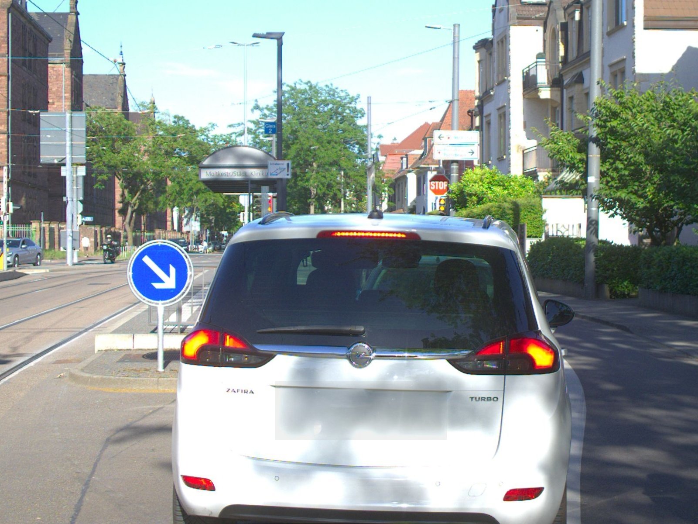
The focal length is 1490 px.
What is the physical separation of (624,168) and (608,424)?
75.0ft

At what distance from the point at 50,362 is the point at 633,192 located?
63.1 feet

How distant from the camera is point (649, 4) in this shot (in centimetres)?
4950

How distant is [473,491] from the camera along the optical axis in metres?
6.19

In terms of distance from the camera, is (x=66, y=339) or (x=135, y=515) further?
(x=66, y=339)

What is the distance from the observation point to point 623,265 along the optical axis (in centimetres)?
3416

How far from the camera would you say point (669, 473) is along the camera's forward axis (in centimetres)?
1009

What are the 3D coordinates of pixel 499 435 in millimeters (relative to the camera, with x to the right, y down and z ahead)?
(632, 721, 6277)

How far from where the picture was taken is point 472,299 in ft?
20.8

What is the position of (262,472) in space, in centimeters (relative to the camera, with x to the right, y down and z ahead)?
(-37, 89, 634)

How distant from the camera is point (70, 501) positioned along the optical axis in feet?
28.2

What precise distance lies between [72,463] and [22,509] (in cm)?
159

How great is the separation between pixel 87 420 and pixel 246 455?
243 inches

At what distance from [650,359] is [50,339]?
861 cm

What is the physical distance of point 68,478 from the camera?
945cm

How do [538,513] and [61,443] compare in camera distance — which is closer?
[538,513]

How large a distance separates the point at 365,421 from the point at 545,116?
61620 mm

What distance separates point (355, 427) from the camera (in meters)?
6.26

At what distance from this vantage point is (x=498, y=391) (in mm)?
6241

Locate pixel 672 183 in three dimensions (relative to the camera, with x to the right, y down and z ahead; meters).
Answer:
(7.45, -1.80, 34.45)

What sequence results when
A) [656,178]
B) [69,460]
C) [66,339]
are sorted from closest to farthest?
1. [69,460]
2. [66,339]
3. [656,178]

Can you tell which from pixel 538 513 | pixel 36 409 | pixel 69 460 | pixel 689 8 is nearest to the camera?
pixel 538 513

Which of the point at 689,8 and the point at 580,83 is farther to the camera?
the point at 580,83
